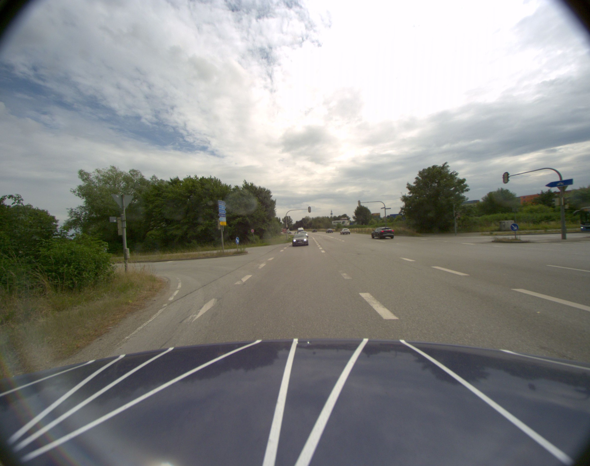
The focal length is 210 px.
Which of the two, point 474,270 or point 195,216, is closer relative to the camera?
point 474,270

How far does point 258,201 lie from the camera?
116 ft

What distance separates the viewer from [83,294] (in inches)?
230

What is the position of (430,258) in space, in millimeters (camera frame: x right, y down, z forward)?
(6507, 1140, 10054)

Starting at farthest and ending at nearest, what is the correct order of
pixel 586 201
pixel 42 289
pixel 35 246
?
1. pixel 586 201
2. pixel 35 246
3. pixel 42 289

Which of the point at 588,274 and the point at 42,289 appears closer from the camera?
the point at 42,289

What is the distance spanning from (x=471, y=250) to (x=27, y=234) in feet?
66.2

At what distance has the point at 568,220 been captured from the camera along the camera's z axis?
113ft

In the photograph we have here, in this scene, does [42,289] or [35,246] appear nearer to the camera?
[42,289]

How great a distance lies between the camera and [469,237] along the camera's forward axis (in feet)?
67.9

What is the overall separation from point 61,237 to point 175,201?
2834 centimetres

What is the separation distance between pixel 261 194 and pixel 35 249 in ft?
101

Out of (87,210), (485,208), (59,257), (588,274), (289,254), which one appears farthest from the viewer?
(485,208)

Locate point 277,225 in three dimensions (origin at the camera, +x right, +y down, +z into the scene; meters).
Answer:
(-5.48, -2.88, 61.34)

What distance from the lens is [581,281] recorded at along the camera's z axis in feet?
18.3

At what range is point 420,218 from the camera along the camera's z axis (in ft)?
110

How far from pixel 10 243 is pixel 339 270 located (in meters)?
11.2

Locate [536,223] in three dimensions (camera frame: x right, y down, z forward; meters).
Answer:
(36.85, -1.82, 31.75)

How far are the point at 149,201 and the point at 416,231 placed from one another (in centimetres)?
3881

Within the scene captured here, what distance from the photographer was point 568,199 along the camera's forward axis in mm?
37784

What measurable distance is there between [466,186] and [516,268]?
92.9ft

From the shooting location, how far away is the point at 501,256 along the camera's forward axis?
986cm

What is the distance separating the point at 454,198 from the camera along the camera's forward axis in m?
28.4
